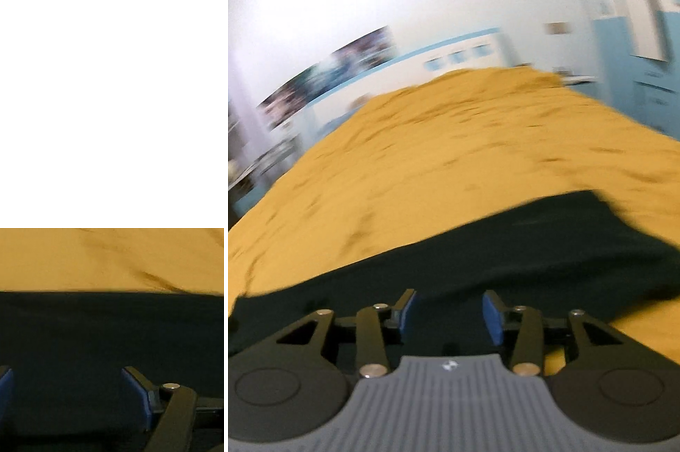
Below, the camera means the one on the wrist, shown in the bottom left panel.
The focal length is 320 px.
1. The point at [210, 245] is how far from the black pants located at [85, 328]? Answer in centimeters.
30.2 centimeters
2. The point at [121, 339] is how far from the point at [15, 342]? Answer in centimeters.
9.1 centimeters
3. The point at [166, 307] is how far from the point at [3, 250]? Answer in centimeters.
18.9 centimeters
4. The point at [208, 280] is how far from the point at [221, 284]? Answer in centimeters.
2.2 centimeters
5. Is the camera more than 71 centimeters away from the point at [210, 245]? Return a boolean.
false
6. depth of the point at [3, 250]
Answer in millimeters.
329 millimeters
